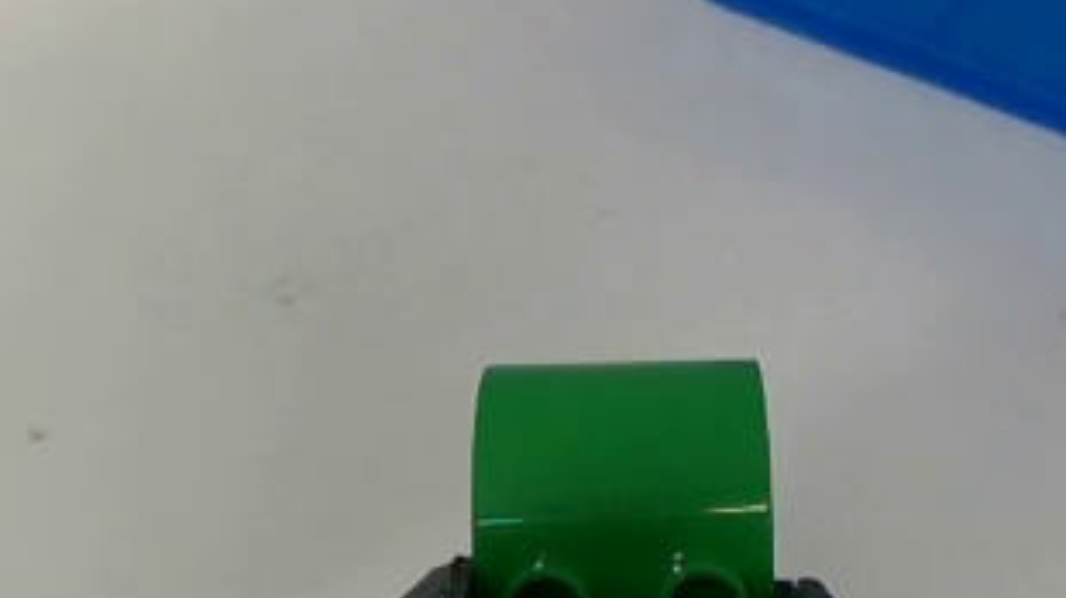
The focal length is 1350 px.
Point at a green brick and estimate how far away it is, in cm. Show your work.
Location: (624, 479)
Edge pixels: (475, 593), (771, 584)
Apparent size = sqrt((771 - 475)^2 + (593 - 584)^2) = 296 px
Real size ≈ 3.1 cm
Depth = focal length * real size / apparent size = 1350 * 3.1 / 296 = 14.1 cm
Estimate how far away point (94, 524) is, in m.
0.378
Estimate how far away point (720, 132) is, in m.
0.476
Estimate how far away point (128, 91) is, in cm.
41.6
